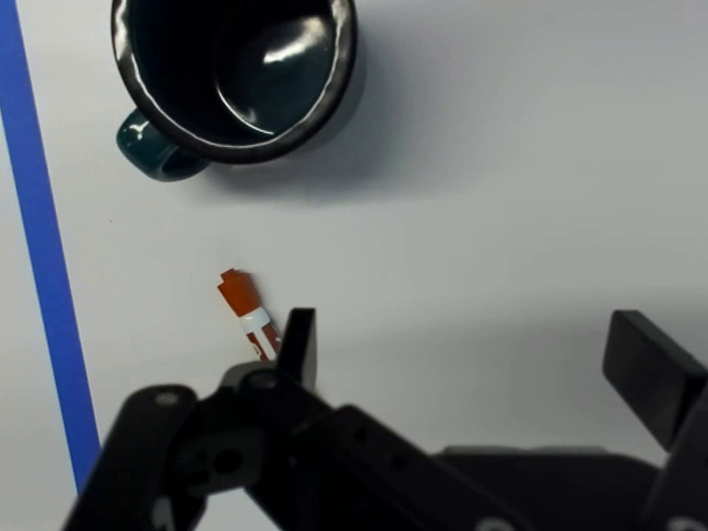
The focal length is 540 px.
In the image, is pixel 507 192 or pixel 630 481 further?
pixel 507 192

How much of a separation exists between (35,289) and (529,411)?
326 mm

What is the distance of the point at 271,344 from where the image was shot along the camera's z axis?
1.122 feet

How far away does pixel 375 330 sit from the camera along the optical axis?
334mm

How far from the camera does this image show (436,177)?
311 mm

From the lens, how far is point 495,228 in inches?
12.30

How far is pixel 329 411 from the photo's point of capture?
0.099 m

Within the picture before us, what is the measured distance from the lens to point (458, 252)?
31.8 cm

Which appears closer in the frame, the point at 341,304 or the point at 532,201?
the point at 532,201

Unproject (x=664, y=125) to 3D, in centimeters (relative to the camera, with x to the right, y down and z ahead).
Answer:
(16.7, -7.6, 29.1)

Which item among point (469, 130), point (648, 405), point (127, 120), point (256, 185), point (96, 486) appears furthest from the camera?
point (256, 185)

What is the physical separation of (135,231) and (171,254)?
2.6 centimetres

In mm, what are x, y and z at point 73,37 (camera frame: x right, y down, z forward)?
(-164, -133, 318)

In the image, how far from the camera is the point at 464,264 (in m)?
0.319

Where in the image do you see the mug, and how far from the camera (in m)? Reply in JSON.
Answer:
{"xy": [295, 74], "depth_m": 0.294}

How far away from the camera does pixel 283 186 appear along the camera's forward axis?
1.057ft

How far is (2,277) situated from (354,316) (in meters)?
0.233

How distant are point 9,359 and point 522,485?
38.5 cm
